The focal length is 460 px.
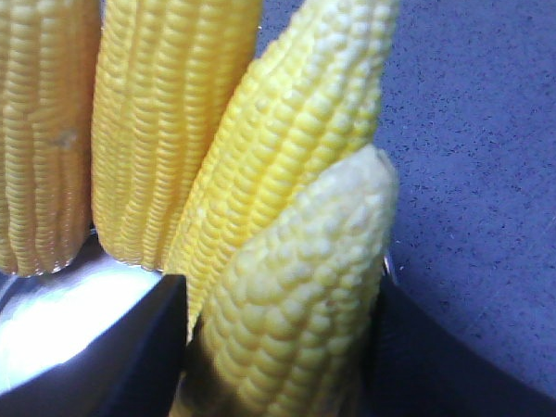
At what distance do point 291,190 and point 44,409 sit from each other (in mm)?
72

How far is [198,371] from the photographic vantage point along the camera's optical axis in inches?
4.15

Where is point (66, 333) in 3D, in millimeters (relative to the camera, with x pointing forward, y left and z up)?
(233, 105, -62)

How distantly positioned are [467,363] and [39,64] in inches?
5.32

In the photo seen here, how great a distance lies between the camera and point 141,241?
0.188 meters

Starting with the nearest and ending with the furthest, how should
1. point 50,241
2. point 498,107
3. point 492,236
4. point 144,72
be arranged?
point 144,72
point 50,241
point 492,236
point 498,107

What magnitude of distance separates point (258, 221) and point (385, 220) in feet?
0.148

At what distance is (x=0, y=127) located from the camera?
15.0 cm

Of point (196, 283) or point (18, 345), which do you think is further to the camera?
point (18, 345)

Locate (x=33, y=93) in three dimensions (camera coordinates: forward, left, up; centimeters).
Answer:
(14.2, 7.5, 3.6)

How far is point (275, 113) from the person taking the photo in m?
0.112

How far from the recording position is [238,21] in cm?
11.6

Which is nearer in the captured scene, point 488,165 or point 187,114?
point 187,114

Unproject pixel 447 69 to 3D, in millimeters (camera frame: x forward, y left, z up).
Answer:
(342, -126, 104)

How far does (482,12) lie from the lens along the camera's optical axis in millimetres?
364

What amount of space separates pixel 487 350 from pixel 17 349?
0.251 metres

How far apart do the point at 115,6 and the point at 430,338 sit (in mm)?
108

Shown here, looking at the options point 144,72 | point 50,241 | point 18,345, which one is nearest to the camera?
point 144,72

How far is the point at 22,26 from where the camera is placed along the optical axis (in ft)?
0.408

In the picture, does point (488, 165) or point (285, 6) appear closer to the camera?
point (488, 165)

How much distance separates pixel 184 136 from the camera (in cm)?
14.1

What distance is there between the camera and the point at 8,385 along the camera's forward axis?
22.5cm

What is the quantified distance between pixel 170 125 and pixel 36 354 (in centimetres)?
16.0
